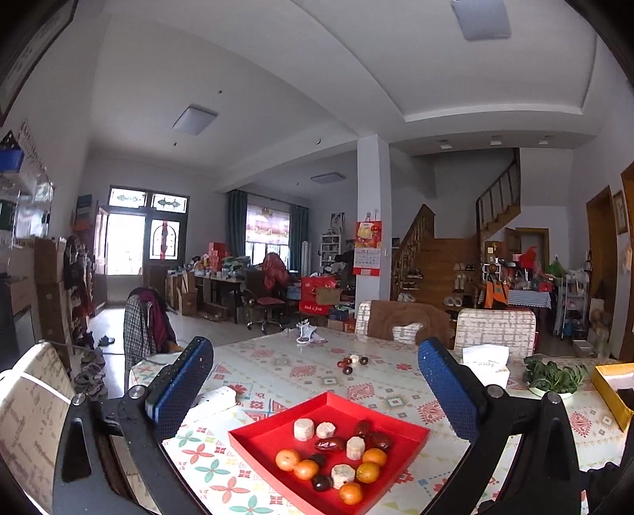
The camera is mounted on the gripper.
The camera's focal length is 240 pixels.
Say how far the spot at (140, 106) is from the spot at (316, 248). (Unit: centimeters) 638.1
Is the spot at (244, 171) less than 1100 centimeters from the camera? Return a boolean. true
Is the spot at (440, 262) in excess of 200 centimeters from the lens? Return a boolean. true
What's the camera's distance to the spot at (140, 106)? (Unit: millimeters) 2221
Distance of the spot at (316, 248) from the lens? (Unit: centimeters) 782.2
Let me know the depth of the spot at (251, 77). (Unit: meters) 2.184
